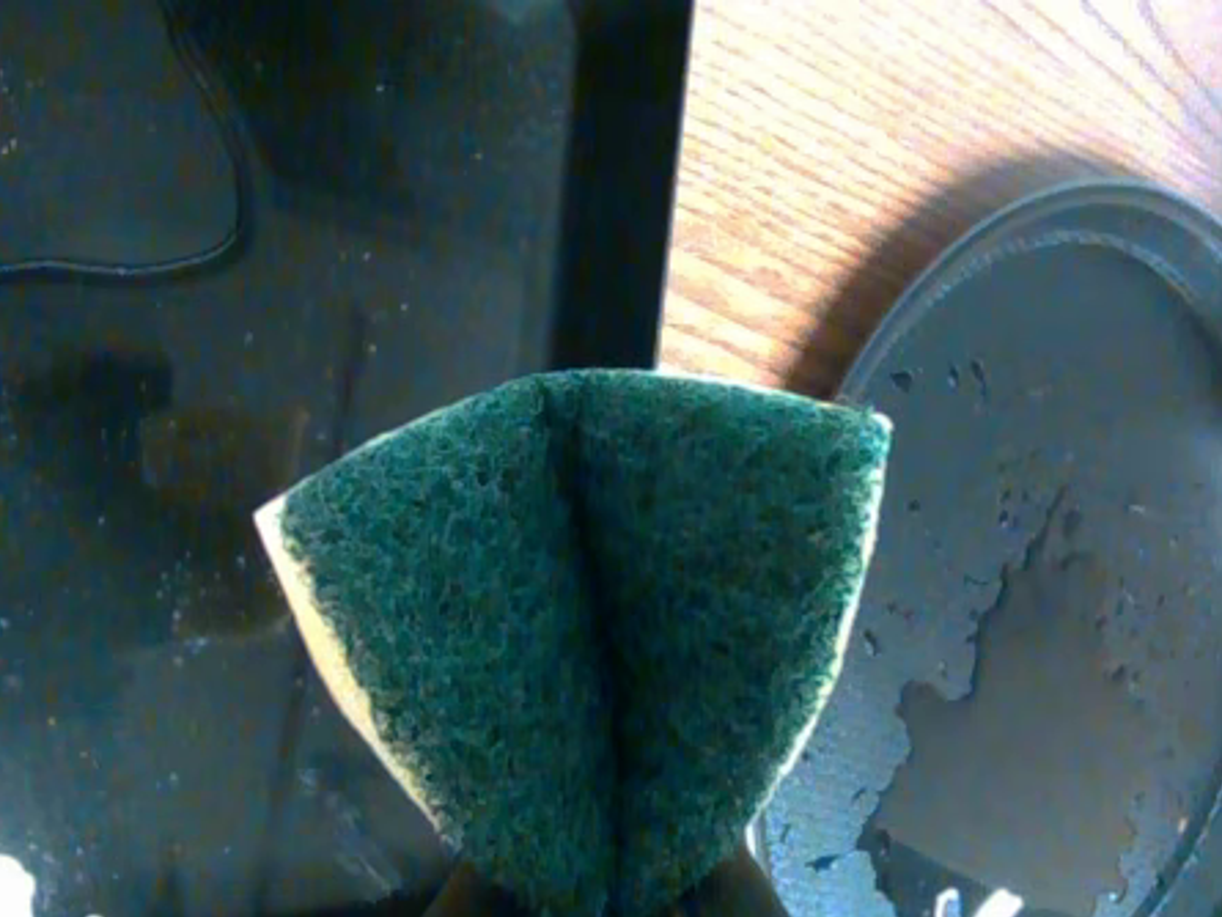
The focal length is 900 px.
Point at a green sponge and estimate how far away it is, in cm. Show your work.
Location: (583, 646)
Opposite edges: (477, 397), (782, 772)
Size in pixels = √((782 - 477)² + (772 - 397)²) = 483 px
Actual size ≈ 4.6 cm
Depth = focal length · actual size / size in pixels = 900 · 4.6 / 483 = 8.6 cm
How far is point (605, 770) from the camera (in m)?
0.079
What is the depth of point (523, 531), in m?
0.085
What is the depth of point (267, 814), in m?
0.212
